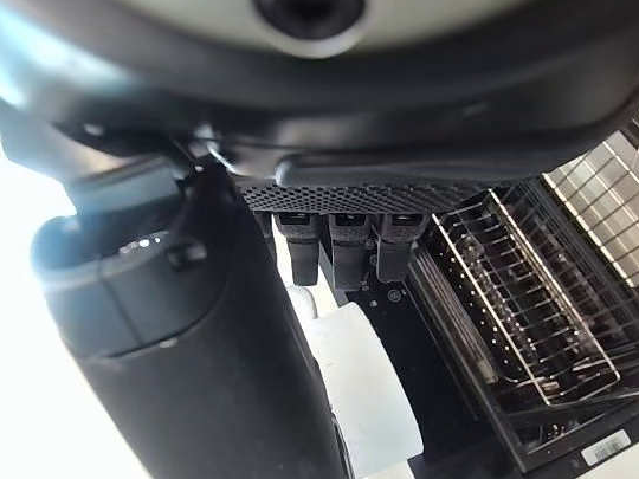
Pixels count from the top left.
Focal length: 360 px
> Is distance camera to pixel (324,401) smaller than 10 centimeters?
Yep
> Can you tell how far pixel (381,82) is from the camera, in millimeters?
45 millimeters
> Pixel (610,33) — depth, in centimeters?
4.3 centimeters
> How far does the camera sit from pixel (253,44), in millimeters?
43 millimeters
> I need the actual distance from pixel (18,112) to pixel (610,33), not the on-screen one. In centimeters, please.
7.4 centimeters
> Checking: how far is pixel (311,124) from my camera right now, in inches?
1.9 inches
